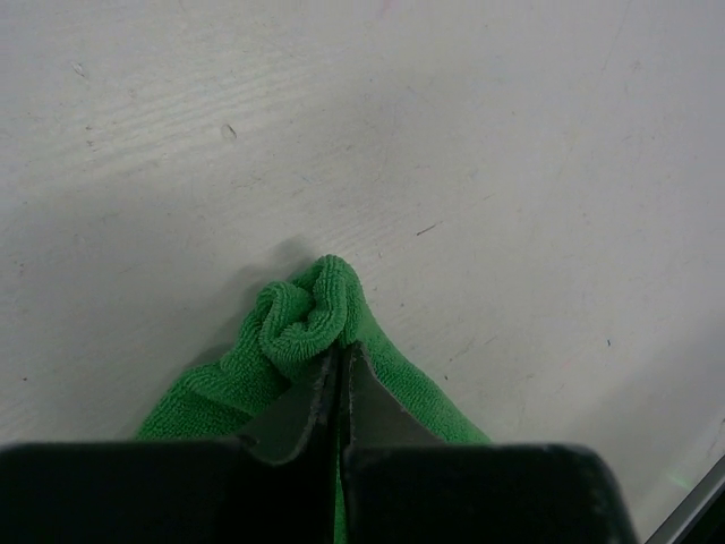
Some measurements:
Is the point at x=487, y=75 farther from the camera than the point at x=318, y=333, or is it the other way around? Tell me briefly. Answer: Probably the point at x=487, y=75.
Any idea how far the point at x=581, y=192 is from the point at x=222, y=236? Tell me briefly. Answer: Around 6.8 inches, point to point.
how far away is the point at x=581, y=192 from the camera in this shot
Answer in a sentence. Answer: The depth is 8.6 inches.
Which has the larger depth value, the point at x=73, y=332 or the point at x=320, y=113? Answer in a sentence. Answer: The point at x=320, y=113, it's more distant.
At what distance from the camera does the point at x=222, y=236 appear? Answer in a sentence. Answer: It's 5.6 inches away.
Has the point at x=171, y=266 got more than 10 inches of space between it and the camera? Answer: No.
